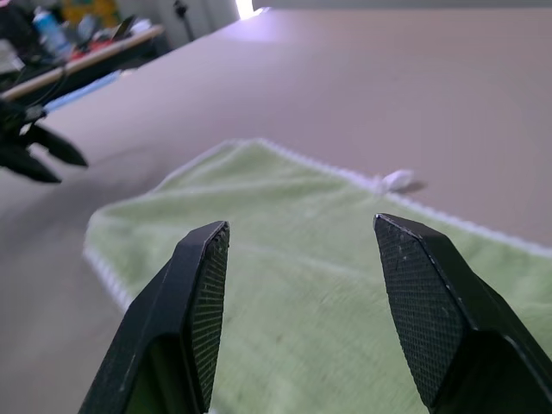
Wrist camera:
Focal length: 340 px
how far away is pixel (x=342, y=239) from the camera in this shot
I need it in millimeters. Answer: About 233 mm.
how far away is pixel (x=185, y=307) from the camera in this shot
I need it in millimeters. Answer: About 62 mm.
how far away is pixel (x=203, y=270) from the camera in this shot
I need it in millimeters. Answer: About 71 mm.
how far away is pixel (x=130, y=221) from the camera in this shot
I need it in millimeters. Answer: About 313 mm.
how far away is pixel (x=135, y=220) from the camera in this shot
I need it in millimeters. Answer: About 313 mm.
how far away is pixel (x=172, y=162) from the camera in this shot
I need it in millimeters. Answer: About 379 mm.
